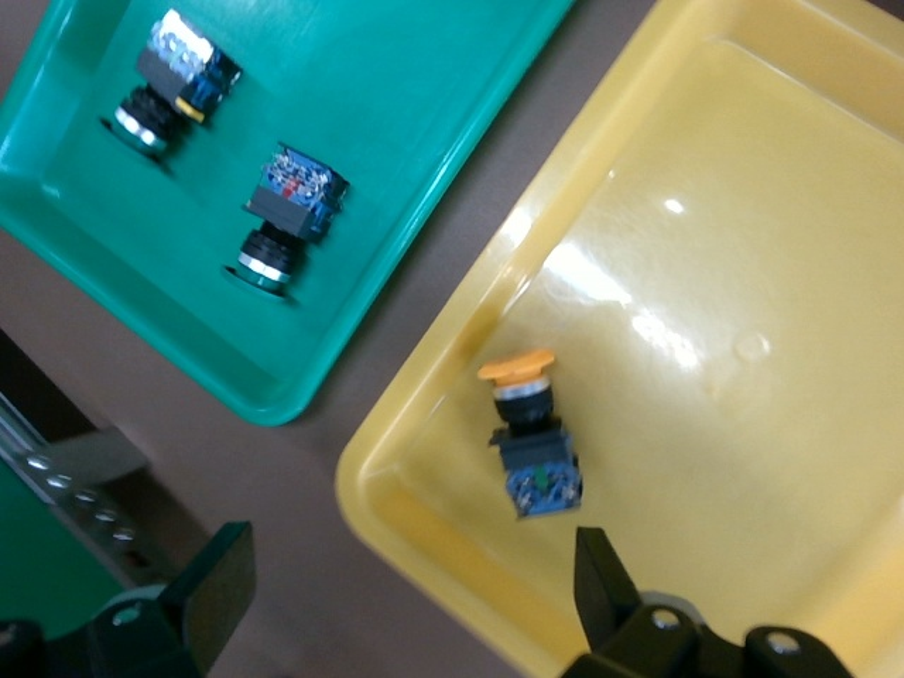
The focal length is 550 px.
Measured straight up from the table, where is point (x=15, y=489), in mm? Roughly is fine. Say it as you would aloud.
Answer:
Sixty-seven millimetres
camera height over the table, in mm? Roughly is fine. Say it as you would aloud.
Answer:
Two hundred ninety-two millimetres
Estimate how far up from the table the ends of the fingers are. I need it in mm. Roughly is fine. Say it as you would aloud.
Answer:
One hundred thirty-seven millimetres
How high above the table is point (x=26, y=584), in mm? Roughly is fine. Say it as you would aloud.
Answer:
Sixty-six millimetres
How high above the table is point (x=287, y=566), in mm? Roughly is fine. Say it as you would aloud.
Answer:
Zero millimetres
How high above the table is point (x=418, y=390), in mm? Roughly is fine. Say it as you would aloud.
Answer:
Twenty-six millimetres
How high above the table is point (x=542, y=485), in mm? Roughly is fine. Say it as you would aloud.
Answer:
Twenty-nine millimetres
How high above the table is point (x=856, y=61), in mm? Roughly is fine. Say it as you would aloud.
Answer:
Twenty millimetres
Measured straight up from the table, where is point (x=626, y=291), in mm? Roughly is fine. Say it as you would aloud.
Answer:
Zero millimetres
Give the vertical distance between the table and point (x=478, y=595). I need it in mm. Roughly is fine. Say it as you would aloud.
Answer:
Twenty millimetres
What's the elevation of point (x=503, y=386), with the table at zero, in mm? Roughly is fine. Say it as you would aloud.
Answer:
Twenty-nine millimetres
